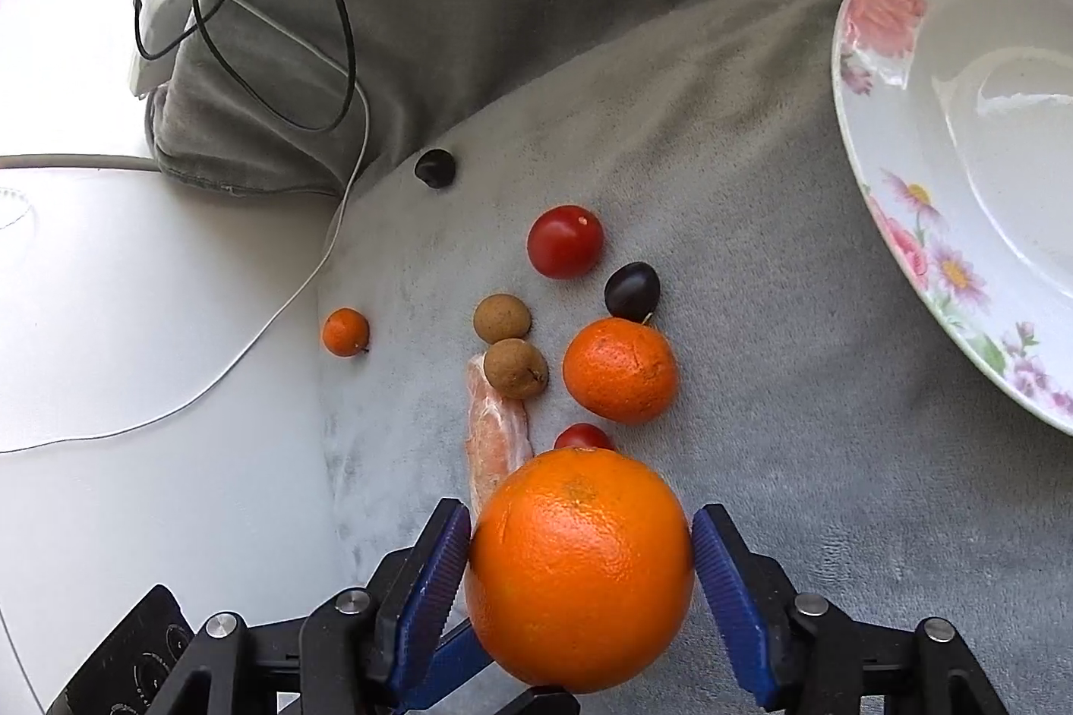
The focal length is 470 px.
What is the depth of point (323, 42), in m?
0.189
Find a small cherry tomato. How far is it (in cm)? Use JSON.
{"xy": [566, 237], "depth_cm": 17.9}
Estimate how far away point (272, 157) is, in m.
0.292
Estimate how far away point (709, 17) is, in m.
0.149
